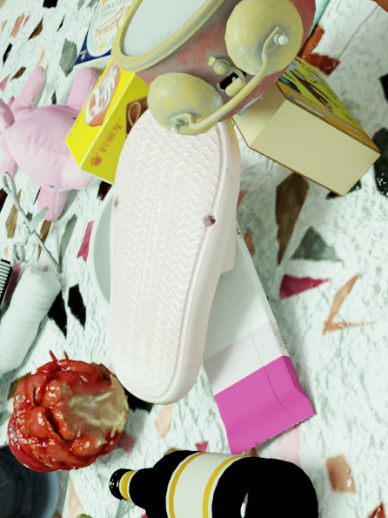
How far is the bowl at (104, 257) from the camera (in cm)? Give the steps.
Opposite edges: (89, 249), (236, 249)
Real span ≈ 12.1 cm
Span in the image = 236 - 89 = 147 px
Focal length ≈ 800 px
Depth = focal length · real span / span in the image = 800 · 12.1 / 147 = 65.9 cm
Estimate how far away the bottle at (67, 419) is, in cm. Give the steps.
Opposite edges: (10, 413), (128, 413)
Real span ≈ 10.1 cm
Span in the image = 128 - 10 = 118 px
Depth = focal length · real span / span in the image = 800 · 10.1 / 118 = 68.5 cm
